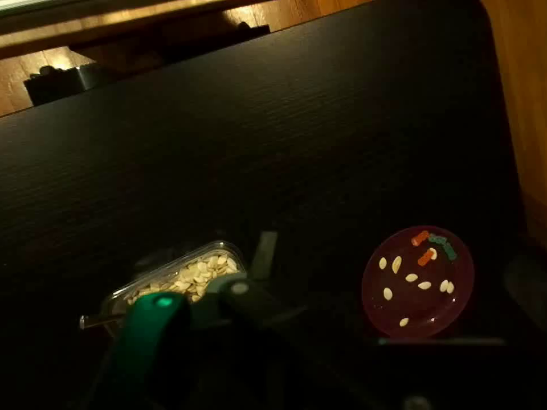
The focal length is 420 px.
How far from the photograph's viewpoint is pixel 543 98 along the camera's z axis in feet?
4.472

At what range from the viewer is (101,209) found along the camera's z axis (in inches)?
22.12

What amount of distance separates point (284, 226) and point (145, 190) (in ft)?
0.627

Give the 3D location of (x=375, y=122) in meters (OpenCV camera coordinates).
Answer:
(0.144, -0.116, 0.576)

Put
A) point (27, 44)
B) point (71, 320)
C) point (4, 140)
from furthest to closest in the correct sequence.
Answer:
point (71, 320) → point (4, 140) → point (27, 44)

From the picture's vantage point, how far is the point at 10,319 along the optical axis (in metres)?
0.580

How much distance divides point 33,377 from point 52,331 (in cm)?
7.3

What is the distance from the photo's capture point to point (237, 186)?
575mm

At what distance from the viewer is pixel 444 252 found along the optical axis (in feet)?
2.032

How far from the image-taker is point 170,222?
576 mm

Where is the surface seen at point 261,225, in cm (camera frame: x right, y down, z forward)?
(-1.6, 2.9, 59.1)

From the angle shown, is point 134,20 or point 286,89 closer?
point 134,20

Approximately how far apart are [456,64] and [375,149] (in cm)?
16.5

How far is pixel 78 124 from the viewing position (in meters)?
0.536

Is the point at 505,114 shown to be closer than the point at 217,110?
No

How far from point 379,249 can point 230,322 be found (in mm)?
529

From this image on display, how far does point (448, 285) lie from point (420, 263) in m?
0.062

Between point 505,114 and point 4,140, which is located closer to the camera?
point 4,140

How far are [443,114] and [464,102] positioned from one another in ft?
0.115

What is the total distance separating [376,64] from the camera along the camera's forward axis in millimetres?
559

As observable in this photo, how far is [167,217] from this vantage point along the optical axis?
574 mm

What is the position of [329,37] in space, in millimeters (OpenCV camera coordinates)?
(74, -220, 545)

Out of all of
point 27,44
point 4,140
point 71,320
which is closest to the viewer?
point 27,44
